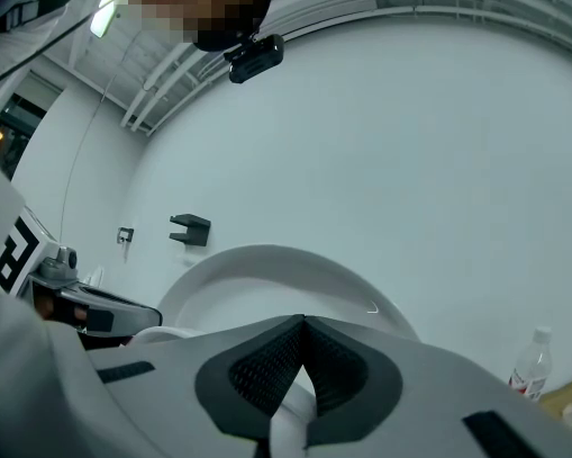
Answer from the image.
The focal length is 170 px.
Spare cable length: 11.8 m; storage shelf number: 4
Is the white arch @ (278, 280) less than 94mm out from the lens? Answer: no
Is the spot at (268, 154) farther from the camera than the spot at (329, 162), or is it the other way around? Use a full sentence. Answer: Of the two, the spot at (268, 154) and the spot at (329, 162), the farther is the spot at (268, 154).
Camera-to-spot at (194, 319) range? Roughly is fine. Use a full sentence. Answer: The depth at the spot at (194, 319) is 202mm.
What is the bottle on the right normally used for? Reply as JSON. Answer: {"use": "holding a drink"}
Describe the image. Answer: A wide-angle gripper camera view shows pale gripper jaws in front of a large round white object, with a plain wall, a dark wall bracket, a clear bottle and another device at the left.
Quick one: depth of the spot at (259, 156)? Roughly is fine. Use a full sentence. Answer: In camera coordinates, the spot at (259, 156) has a depth of 616mm.
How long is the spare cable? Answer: 11.8 m
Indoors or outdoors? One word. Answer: Indoors
